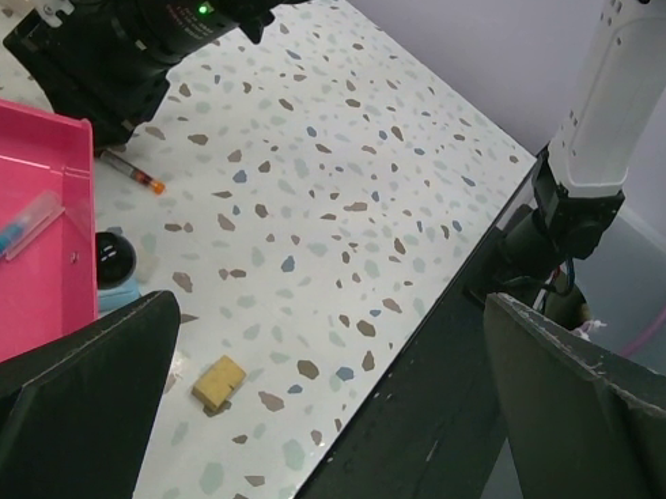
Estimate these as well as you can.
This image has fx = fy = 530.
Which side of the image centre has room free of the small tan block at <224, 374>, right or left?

Right.

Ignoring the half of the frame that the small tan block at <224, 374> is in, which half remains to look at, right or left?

Right.

